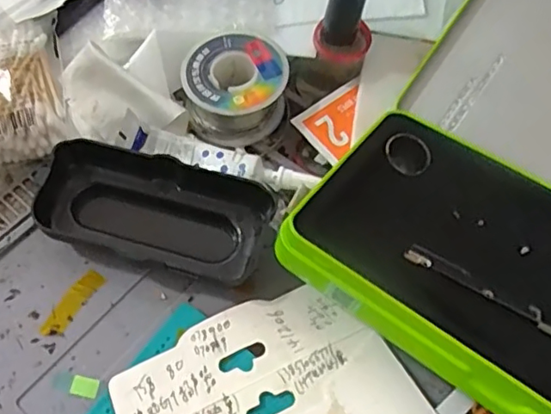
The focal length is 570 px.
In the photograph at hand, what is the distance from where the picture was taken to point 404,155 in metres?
0.282

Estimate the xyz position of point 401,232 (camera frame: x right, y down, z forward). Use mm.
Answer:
(50, 11, 255)

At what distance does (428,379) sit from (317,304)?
0.054 m

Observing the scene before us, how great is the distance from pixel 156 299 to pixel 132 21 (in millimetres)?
156

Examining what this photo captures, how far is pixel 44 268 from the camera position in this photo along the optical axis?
0.261 metres

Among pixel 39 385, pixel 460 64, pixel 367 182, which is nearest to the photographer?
pixel 39 385

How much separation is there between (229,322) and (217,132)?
0.353 ft

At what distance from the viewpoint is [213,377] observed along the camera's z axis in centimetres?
24.0

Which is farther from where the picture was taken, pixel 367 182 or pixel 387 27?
pixel 387 27

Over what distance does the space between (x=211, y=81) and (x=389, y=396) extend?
0.168 meters

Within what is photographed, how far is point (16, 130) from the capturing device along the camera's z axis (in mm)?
275

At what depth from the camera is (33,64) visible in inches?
11.53

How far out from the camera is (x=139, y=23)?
308 mm

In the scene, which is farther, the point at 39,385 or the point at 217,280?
the point at 217,280

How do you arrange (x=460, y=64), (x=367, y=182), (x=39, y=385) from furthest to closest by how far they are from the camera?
1. (x=460, y=64)
2. (x=367, y=182)
3. (x=39, y=385)

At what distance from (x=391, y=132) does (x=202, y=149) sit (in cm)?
9.2

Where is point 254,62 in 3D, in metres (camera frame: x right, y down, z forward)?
(-0.013, -0.074, 0.297)

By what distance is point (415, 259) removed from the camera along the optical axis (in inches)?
9.74

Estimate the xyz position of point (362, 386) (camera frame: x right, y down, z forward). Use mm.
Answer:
(34, 75, 249)

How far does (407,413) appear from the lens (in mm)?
243

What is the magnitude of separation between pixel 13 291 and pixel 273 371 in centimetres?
12.7

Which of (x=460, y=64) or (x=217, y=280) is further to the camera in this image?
(x=460, y=64)

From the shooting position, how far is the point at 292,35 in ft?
1.029
